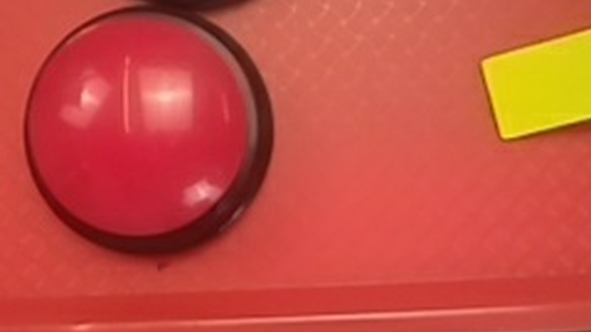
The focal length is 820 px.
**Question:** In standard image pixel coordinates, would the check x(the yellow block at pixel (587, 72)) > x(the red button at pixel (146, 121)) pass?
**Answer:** yes

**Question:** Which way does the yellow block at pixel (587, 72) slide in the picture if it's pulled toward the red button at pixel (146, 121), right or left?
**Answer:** left

